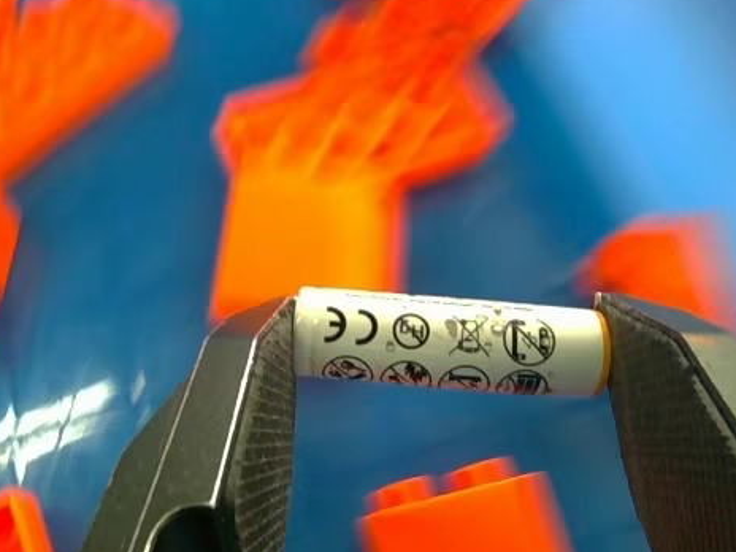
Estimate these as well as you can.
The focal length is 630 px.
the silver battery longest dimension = 4.8 cm.
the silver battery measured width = 1.3 cm.
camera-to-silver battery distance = 9.4 cm.
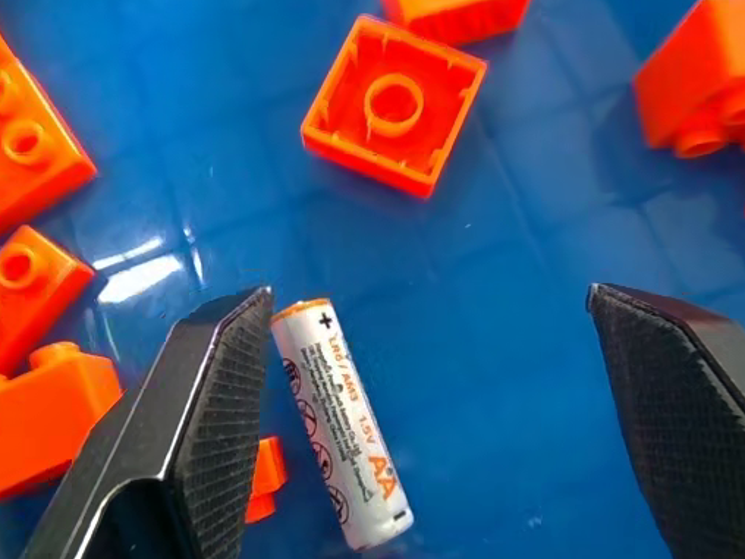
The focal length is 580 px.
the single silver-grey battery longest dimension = 4.9 cm.
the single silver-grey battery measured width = 1.4 cm.
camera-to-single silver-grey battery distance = 11.4 cm.
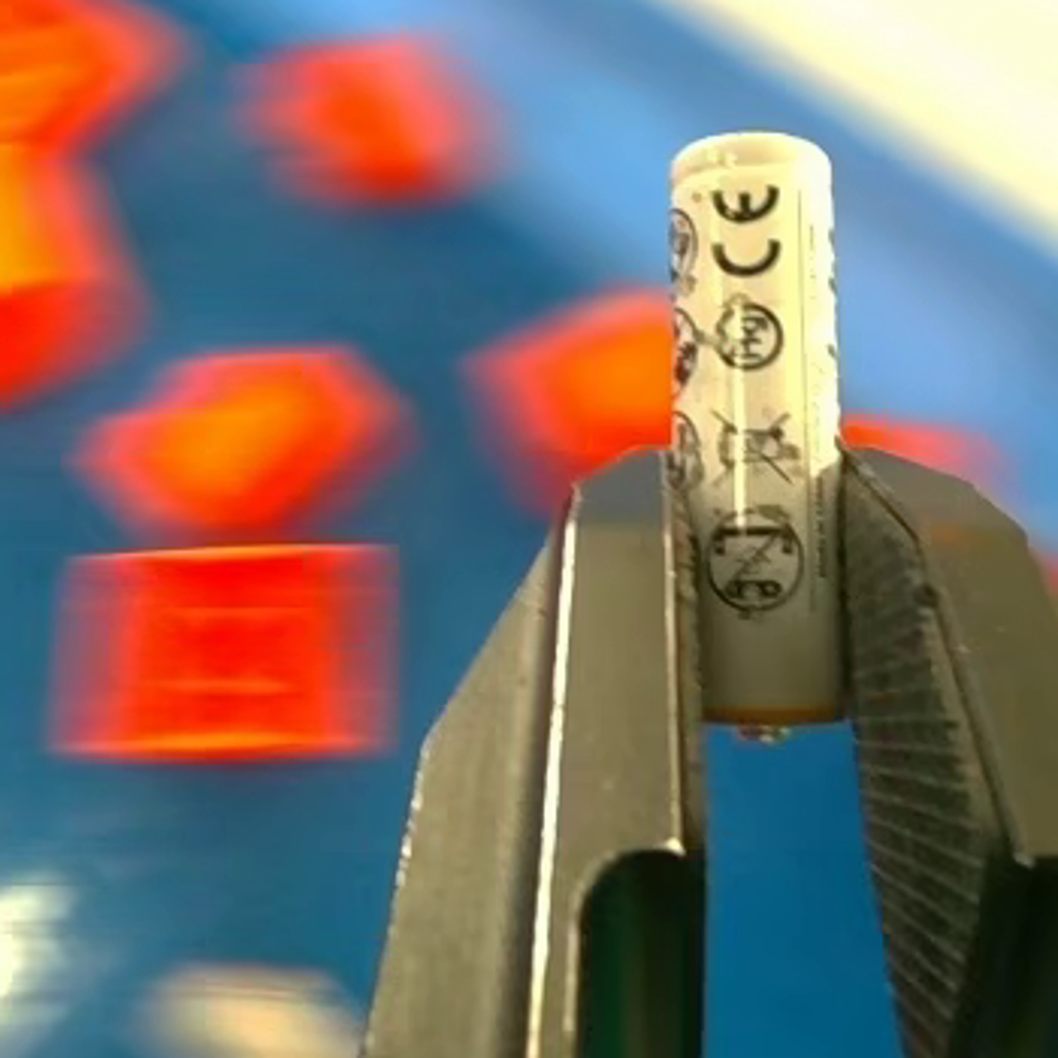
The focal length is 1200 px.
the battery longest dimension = 4.7 cm.
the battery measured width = 1.3 cm.
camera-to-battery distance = 9.2 cm.
